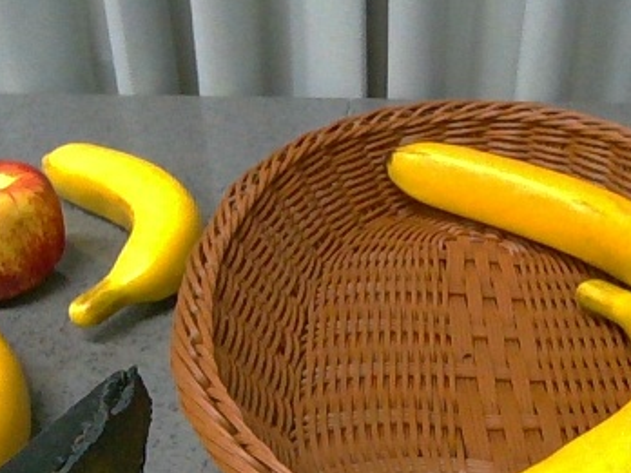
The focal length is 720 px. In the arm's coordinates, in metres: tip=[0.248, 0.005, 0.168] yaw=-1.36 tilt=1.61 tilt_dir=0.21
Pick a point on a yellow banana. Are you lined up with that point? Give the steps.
Yellow banana: at (550, 207)
Going straight down, the gripper lands: below the picture
Offset right in the picture ≈ 0.088 m
Offset up in the picture ≈ 0.260 m
Picture right, in the arm's axes = (cos(yaw), sin(yaw)) = (cos(-1.36), sin(-1.36)) = (0.209, -0.978)
Picture up, in the arm's axes = (-sin(yaw), cos(yaw)) = (0.978, 0.209)
Move = offset right × picture right + offset up × picture up = 0.088 × (0.209, -0.978) + 0.260 × (0.978, 0.209) = (0.273, -0.032) m
Goal = tip + move = (0.248, 0.005) + (0.273, -0.032) = (0.521, -0.027) m
Distance to move = √(0.273² + (-0.032)²) = 0.275 m
Lined up (within 0.02 m)? 0.275 ≥ 0.02, so no
